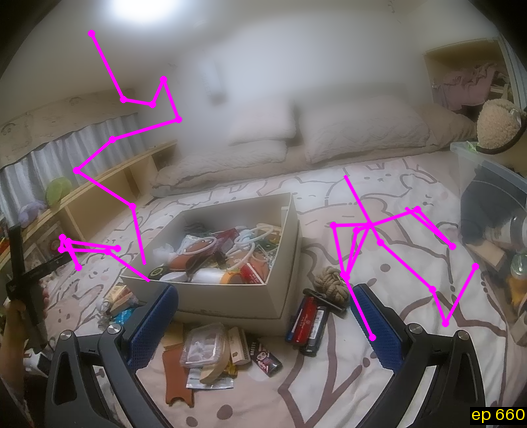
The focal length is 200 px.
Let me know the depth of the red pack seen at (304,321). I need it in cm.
Looks like 26.9 centimetres.
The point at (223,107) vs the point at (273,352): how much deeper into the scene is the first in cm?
Estimated 96.8 centimetres.
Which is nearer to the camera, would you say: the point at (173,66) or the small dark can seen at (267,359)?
The small dark can seen at (267,359), it seems.
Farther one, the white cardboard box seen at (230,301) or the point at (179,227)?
The point at (179,227) is further.
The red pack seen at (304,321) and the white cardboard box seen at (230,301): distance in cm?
11.1 centimetres or so.
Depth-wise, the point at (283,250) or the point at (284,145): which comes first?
That's the point at (283,250).
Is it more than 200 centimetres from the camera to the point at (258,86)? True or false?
False
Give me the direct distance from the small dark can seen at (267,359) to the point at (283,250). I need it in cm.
Just about 15.8 centimetres.
